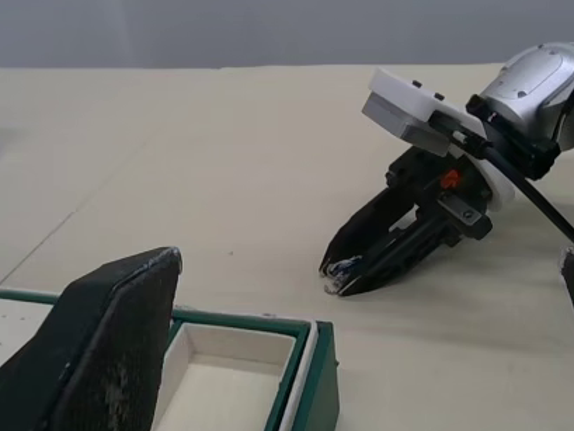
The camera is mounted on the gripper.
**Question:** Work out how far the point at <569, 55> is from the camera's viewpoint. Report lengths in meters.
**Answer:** 0.308 meters.

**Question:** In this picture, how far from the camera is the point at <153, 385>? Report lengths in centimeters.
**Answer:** 8.8 centimeters.

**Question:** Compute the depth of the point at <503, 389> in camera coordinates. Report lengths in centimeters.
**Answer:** 26.7 centimeters.

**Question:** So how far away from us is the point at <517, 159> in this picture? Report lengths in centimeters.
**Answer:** 30.8 centimeters.

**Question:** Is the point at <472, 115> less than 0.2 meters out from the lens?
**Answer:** No.

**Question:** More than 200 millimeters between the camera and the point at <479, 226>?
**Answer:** Yes.

